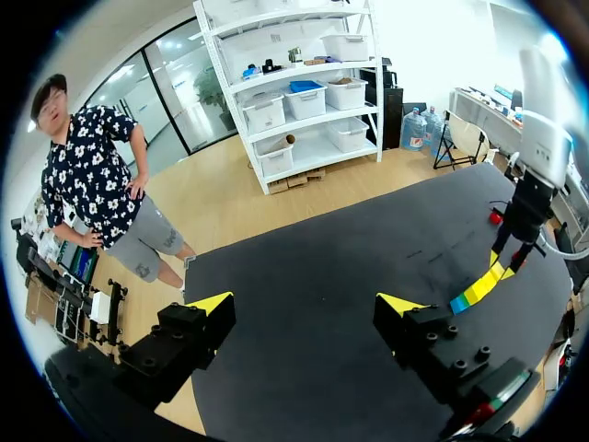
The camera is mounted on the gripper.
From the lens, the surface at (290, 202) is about 1.55 m away.
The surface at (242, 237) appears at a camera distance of 1.41 m.
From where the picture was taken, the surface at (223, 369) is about 0.28 m away.
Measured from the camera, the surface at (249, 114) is 1.12 m away.
